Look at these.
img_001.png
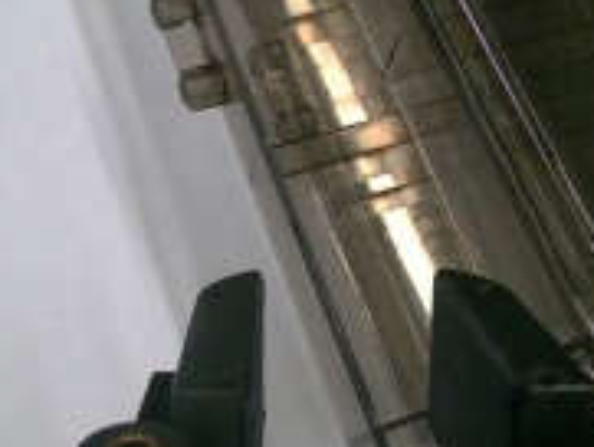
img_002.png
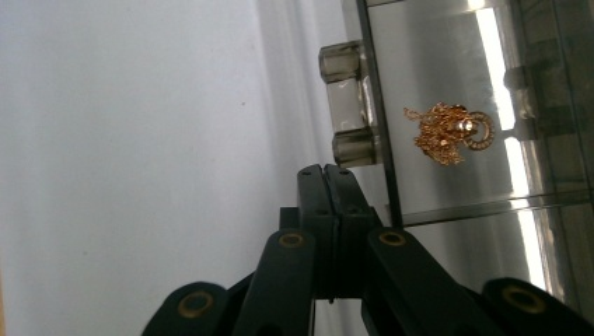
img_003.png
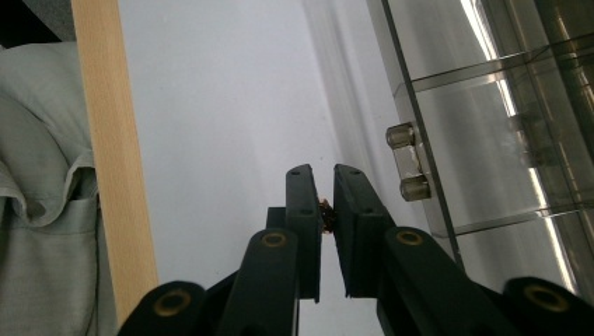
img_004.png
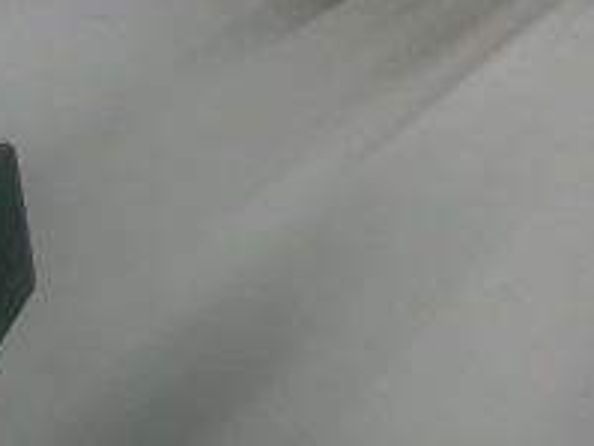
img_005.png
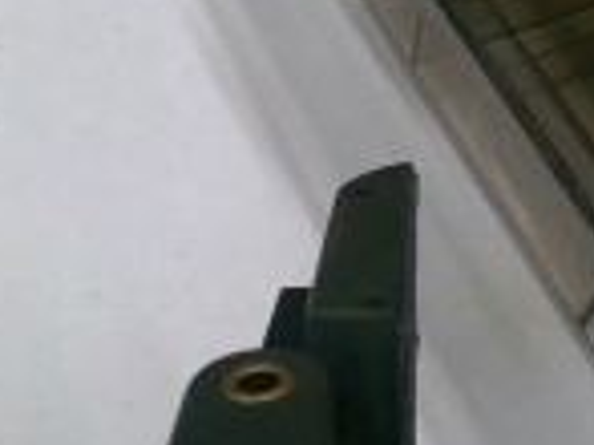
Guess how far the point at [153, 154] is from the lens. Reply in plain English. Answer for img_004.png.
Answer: In camera coordinates, the point at [153, 154] has a depth of 175 millimeters.
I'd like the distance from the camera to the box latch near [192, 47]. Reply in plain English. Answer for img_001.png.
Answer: From where the picture was taken, the box latch near [192, 47] is about 187 millimeters away.
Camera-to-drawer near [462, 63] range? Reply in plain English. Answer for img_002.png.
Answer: The z-distance from the camera to the drawer near [462, 63] is 130 millimeters.
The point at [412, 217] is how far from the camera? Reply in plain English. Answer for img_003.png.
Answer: The point at [412, 217] sits 177 millimeters from the camera.
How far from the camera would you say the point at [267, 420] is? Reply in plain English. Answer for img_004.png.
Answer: The camera sees the point at [267, 420] at a depth of 159 millimeters.
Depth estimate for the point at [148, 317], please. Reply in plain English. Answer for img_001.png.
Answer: The camera's distance to the point at [148, 317] comes out to 212 millimeters.
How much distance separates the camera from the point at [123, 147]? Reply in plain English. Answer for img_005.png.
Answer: Relative to the camera, the point at [123, 147] sits at a depth of 237 millimeters.
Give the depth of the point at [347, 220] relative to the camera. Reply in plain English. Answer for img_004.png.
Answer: The point at [347, 220] sits 181 millimeters from the camera.
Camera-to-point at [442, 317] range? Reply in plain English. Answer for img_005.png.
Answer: The estimated depth of the point at [442, 317] from the camera is 213 millimeters.
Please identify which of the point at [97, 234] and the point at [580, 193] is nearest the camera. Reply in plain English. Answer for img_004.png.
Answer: Looking at the point at [97, 234] and the point at [580, 193], the camera sits closer to the point at [97, 234].
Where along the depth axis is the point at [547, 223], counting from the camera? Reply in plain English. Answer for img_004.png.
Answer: The point at [547, 223] sits 194 millimeters from the camera.
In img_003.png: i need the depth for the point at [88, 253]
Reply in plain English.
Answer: The photo places the point at [88, 253] at a depth of 234 millimeters.
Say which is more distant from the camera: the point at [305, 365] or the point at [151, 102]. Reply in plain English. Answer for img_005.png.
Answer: In terms of distance to the camera, between the point at [305, 365] and the point at [151, 102] the larger belongs to the point at [151, 102].
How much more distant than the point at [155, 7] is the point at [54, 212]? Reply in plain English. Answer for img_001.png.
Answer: Seen from the camera, the point at [54, 212] lies further off than the point at [155, 7] by about 34 millimeters.
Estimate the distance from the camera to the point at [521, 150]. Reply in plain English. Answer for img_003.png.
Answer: Seen from the camera, the point at [521, 150] lies at a depth of 177 millimeters.
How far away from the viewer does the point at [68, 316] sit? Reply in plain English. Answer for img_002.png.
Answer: The point at [68, 316] has a depth from the camera of 127 millimeters.
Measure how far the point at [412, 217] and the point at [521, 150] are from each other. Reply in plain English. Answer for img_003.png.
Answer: Taking depth into account, the point at [412, 217] and the point at [521, 150] are 76 millimeters apart.
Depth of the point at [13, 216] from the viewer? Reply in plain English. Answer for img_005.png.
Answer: The photo places the point at [13, 216] at a depth of 228 millimeters.
